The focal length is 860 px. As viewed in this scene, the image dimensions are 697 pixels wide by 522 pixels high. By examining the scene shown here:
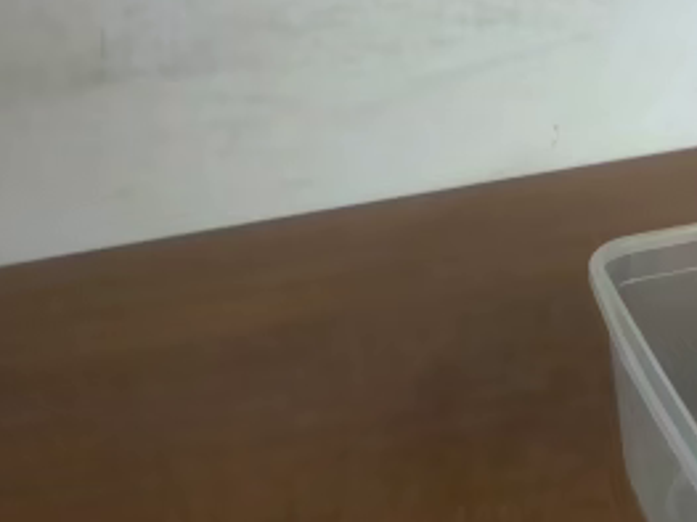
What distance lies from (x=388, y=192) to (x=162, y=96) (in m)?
0.168

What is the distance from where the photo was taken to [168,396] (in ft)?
1.498

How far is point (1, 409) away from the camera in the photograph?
0.479 meters

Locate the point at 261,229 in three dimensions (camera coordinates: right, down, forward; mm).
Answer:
(-61, -22, 630)

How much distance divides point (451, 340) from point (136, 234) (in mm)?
289

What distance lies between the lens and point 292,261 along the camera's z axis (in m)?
0.572

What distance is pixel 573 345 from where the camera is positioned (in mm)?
425

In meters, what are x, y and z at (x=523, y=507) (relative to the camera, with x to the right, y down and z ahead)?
(0.070, 0.098, 0.333)

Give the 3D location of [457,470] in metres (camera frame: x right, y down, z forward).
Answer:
(0.047, 0.089, 0.360)

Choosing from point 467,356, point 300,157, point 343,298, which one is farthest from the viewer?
point 300,157

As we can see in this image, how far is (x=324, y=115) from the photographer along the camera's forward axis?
2.003 feet

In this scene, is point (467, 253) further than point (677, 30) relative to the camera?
No

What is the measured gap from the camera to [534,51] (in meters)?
0.592

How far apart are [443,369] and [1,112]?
365 millimetres

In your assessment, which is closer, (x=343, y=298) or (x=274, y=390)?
(x=274, y=390)

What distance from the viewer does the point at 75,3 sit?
581mm

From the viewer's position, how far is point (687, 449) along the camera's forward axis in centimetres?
20.0

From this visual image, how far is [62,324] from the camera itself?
555 mm

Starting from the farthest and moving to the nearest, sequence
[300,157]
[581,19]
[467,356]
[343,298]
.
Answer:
[300,157] → [581,19] → [343,298] → [467,356]

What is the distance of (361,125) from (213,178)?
0.112 metres

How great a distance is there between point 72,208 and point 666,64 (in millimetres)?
433

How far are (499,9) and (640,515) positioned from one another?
376mm
